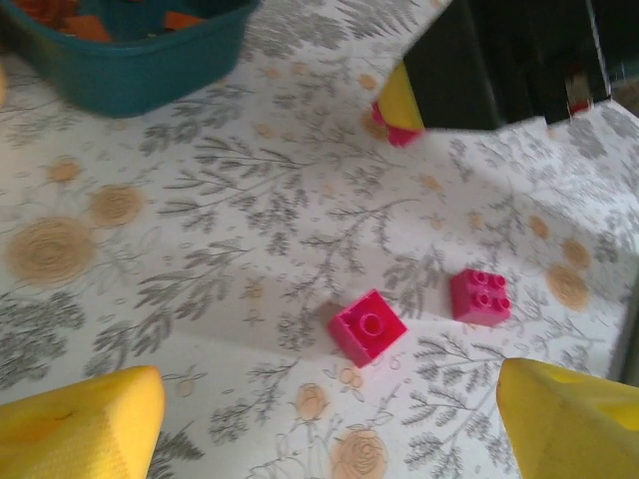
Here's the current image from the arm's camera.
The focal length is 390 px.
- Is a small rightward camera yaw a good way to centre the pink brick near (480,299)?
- Yes.
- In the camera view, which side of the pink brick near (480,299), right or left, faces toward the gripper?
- Left.
